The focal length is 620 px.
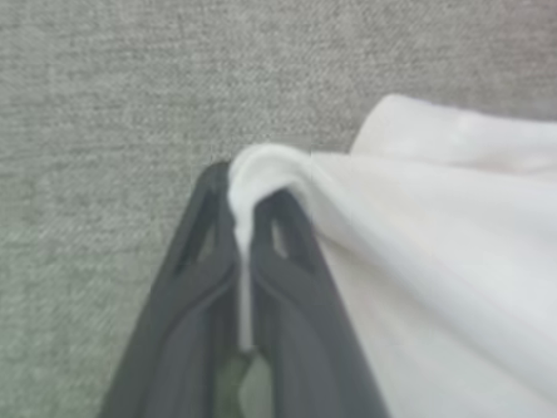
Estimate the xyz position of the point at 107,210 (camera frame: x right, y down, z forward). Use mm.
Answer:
(-28, 0, 101)

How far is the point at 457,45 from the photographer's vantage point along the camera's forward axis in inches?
4.47

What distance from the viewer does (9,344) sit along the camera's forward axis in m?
0.094

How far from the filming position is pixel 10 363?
9.4cm

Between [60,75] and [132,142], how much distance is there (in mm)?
19

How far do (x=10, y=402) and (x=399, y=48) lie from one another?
0.087m

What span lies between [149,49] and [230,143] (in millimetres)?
24

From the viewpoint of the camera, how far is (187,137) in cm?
10.5

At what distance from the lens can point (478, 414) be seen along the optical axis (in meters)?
0.093

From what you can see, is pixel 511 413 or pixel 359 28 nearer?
pixel 511 413

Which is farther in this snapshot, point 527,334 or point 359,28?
point 359,28

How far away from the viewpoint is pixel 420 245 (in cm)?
9.3

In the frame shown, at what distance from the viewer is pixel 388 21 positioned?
0.375ft

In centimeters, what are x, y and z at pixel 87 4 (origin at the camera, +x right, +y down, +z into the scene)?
(-3.6, -3.9, 11.2)

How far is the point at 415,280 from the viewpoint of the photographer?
0.092m

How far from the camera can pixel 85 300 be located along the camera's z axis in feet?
0.317

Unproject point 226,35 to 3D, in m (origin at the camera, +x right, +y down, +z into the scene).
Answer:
(-0.010, -0.032, 0.112)

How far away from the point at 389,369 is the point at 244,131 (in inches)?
1.76

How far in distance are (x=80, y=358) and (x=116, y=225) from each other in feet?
0.068
